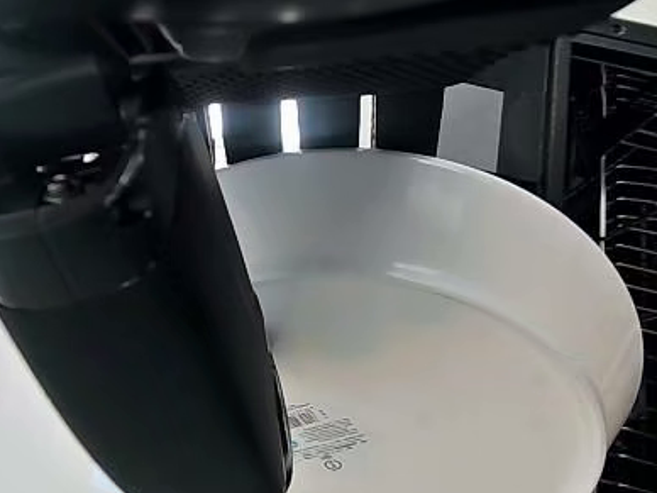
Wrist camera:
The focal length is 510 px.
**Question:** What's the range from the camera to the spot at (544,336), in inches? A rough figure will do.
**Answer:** roughly 5in

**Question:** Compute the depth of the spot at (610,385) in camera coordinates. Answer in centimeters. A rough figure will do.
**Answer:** roughly 15cm

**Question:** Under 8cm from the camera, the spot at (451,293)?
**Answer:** no

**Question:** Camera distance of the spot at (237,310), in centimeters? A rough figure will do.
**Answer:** roughly 8cm

